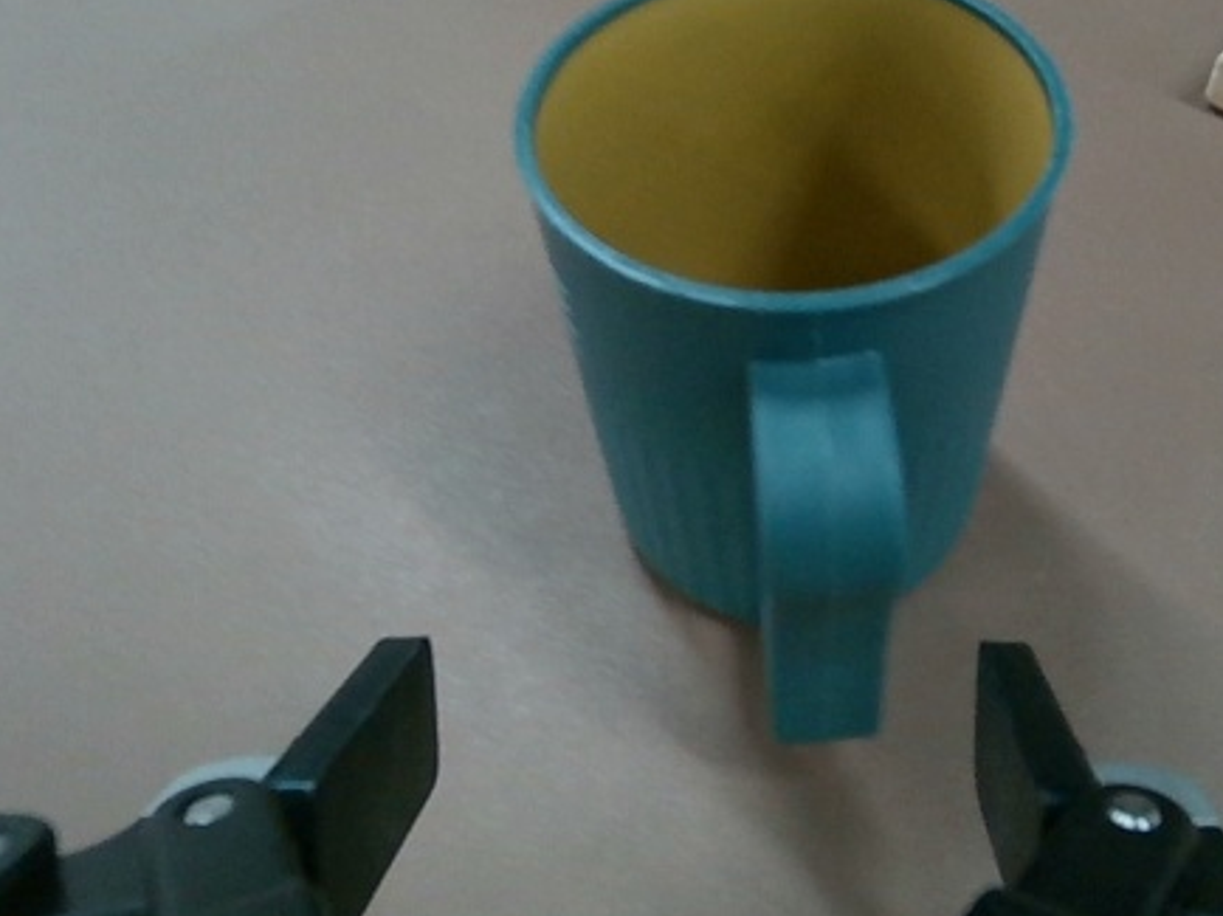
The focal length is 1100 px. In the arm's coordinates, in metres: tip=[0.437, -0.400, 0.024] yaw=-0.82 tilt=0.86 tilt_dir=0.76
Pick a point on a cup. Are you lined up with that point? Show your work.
Cup: pixel (793, 322)
Spot straight below the gripper: (715, 797)
Offset right in the image ≈ 0.014 m
Offset up in the image ≈ 0.024 m
Image right, in the arm's axes = (cos(yaw), sin(yaw)) = (cos(-0.82), sin(-0.82)) = (0.682, -0.731)
Image up, in the arm's axes = (-sin(yaw), cos(yaw)) = (0.731, 0.682)
Move = offset right * image right + offset up * image up = 0.014 * (0.682, -0.731) + 0.024 * (0.731, 0.682) = (0.027, 0.006) m
Goal = tip + move = (0.437, -0.400) + (0.027, 0.006) = (0.464, -0.394) m
Distance to move = sqrt(0.027^2 + 0.006^2) = 0.028 m
Lined up (within 0.02 m)? 0.028 >= 0.02, so no
